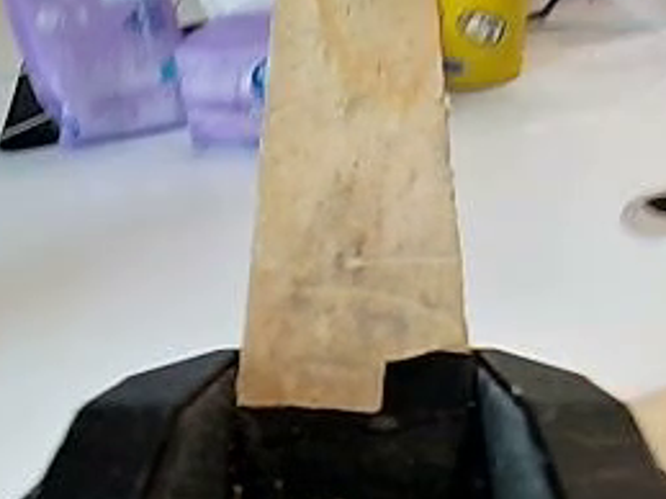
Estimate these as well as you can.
Question: distance camera pixel <595, 423>
A rough figure will do. Tell me briefly.
Answer: The camera sees pixel <595, 423> at a depth of 73 millimeters.

Question: Depth order question: does pixel <101, 29> come after pixel <371, 317> going away from the camera? (yes/no)
Answer: yes

Question: What is the distance between pixel <101, 29> and pixel <651, 284>, measured point to point? A rough figure will do. Tell me briefly.
Answer: The distance from pixel <101, 29> to pixel <651, 284> is 372 millimeters.

Question: Work out how far pixel <651, 284> is from the camera's viewpoint. A rough figure will do. Tell me briefly.
Answer: Pixel <651, 284> lies at roughly 308 millimeters from the camera.

Question: What distance separates pixel <399, 379> from the camera? A rough figure will do. Tell me briefly.
Answer: Pixel <399, 379> appears at a camera distance of 93 millimeters.

Question: Which is farther away in this picture, pixel <420, 16> or pixel <345, 335>? Tell me briefly.
Answer: Given pixel <420, 16> and pixel <345, 335>, the farther one from the lens is pixel <420, 16>.

